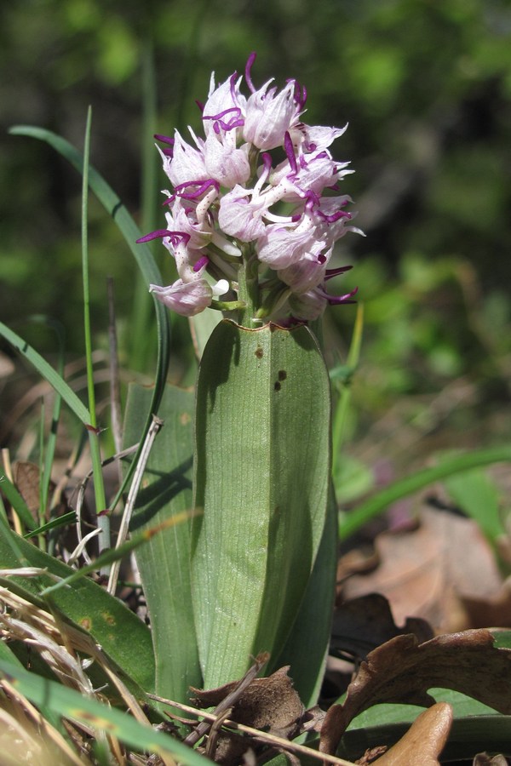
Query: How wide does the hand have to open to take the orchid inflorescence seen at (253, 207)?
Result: About 0.038 m across.
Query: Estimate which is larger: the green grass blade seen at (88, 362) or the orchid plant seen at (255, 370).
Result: my pick is the orchid plant
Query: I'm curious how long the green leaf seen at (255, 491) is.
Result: Probably 0.071 m.
